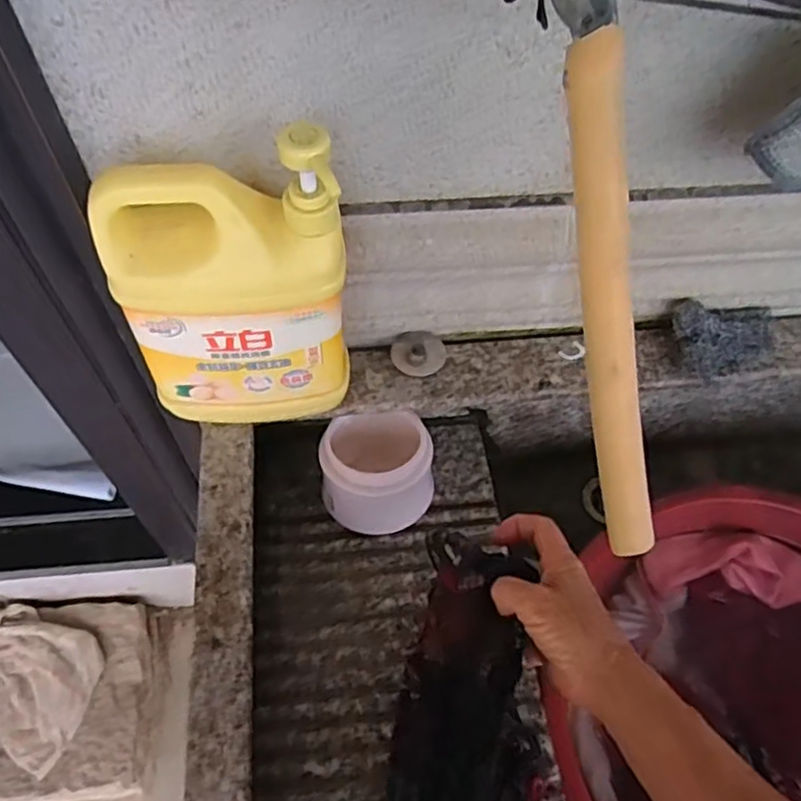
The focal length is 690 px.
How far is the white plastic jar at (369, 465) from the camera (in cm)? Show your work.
Edges: (375, 412), (375, 535)
Physical size ≈ 10.7 cm
Size in the image = 535 - 412 = 123 px
Distance from the camera = focal length * physical size / size in the image = 690 * 10.7 / 123 = 60.0 cm
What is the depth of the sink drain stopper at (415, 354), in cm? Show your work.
Edges: (389, 354), (447, 354)
Physical size ≈ 4.9 cm
Size in the image = 447 - 389 = 58 px
Distance from the camera = focal length * physical size / size in the image = 690 * 4.9 / 58 = 58.3 cm
